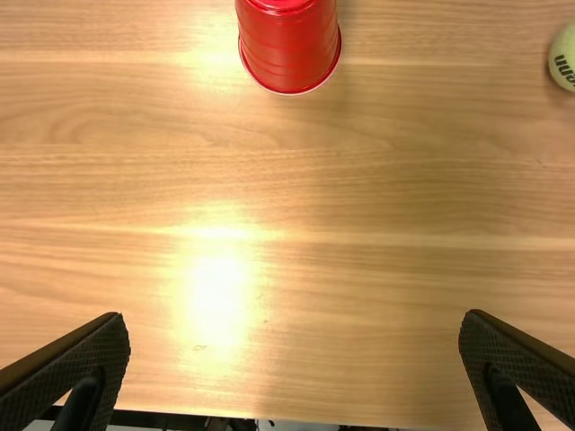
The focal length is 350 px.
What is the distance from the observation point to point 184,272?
33.5 centimetres

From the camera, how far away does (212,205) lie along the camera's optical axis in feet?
1.09

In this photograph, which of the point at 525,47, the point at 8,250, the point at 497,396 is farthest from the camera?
the point at 8,250

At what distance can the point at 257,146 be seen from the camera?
12.97 inches

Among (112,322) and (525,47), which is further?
(525,47)

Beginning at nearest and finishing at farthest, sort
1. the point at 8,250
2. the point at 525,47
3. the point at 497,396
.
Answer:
1. the point at 497,396
2. the point at 525,47
3. the point at 8,250

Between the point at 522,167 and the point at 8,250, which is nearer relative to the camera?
the point at 522,167

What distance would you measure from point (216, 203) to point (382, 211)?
0.508 feet

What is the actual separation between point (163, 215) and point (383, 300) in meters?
0.22

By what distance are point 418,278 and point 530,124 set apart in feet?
0.57

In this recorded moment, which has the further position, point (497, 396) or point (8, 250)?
point (8, 250)

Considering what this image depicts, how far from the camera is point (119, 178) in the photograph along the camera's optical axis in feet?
1.10

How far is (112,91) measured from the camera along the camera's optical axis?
0.33 m

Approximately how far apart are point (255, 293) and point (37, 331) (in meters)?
0.22

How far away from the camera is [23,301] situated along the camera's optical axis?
1.123ft

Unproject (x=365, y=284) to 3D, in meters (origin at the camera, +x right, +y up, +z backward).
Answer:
(0.070, -0.066, -0.329)

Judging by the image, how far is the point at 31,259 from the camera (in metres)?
0.34

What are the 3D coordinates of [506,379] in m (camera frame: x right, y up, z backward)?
(0.041, -0.032, -0.066)

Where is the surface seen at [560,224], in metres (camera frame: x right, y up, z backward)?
(0.248, -0.010, -0.320)

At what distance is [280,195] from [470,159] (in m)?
0.18

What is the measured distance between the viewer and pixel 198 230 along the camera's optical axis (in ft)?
1.10

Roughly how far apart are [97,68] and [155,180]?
121 mm

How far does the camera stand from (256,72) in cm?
31.5
